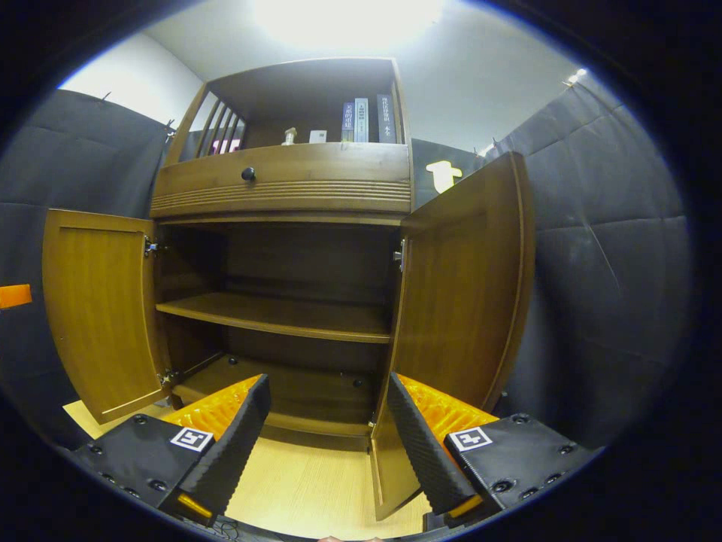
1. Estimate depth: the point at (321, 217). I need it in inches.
~15 inches
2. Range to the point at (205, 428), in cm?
~7 centimeters
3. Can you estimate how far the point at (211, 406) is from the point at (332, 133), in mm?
~829 millimeters
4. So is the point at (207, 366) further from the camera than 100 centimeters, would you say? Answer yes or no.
no
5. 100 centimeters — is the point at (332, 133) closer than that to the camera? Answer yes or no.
yes
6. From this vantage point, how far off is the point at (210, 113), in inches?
~19 inches
